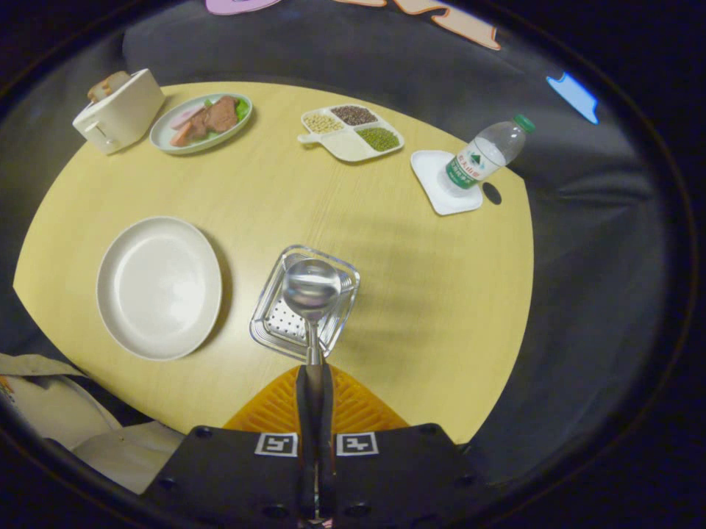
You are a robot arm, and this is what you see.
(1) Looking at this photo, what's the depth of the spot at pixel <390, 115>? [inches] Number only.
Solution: 17
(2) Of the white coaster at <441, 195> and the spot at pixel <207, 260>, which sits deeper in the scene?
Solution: white coaster at <441, 195>
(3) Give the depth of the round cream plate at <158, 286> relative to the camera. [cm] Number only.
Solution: 25
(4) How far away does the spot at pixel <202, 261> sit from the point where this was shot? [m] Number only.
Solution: 0.27
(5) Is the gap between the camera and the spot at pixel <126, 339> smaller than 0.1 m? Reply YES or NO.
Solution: NO
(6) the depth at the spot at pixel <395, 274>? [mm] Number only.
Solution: 339
